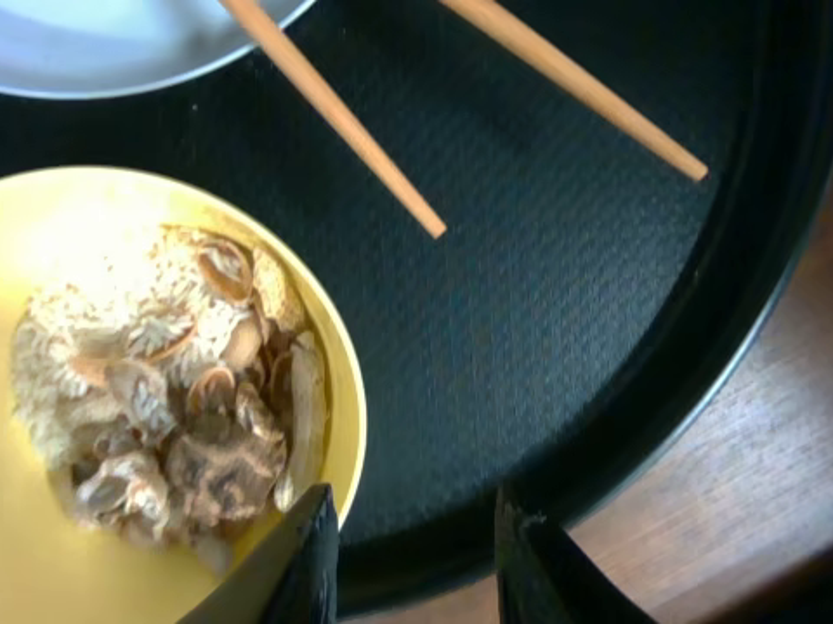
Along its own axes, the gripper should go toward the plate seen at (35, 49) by 4.2 in to the left and 2.8 in up.
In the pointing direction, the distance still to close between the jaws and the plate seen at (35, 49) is 4.0 in.
